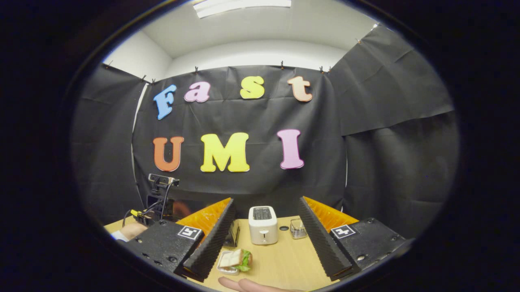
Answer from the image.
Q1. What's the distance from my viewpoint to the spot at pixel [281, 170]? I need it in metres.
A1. Around 0.91 m.

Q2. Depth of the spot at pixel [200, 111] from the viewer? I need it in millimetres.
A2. Around 924 mm.

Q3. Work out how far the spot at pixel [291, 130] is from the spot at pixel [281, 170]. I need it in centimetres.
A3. Around 33 cm.

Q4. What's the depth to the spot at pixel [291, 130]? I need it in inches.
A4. Around 37 in.

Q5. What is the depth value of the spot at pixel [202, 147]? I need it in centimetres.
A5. Around 91 cm.

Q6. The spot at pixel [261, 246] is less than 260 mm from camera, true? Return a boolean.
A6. False

